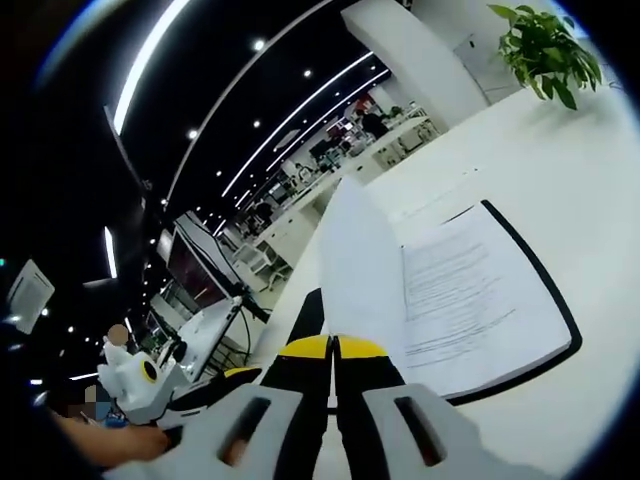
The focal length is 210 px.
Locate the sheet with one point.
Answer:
(360, 260)

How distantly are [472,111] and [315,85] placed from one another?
3.637 meters

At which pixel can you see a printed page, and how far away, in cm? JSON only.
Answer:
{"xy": [470, 290], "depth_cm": 21.2}

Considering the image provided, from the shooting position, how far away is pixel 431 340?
0.205 metres

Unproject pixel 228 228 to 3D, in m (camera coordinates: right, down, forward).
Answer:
(-2.788, -0.474, 5.443)

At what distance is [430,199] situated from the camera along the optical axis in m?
0.474

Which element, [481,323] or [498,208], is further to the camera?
[498,208]

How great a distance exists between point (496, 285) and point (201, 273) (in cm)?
60.7

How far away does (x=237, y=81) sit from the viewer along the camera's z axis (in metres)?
1.968

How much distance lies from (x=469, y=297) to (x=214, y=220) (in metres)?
6.248

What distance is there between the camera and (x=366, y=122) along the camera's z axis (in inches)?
150.06

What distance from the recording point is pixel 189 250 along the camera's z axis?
446 millimetres

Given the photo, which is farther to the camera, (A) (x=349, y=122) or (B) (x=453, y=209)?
(A) (x=349, y=122)

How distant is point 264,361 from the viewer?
0.436 metres

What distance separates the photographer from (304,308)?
1.687 ft

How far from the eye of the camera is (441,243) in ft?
1.048

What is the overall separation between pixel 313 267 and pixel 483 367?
1.959 ft

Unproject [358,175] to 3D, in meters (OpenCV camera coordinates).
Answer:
(0.340, -0.786, 2.269)

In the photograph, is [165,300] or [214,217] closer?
[165,300]
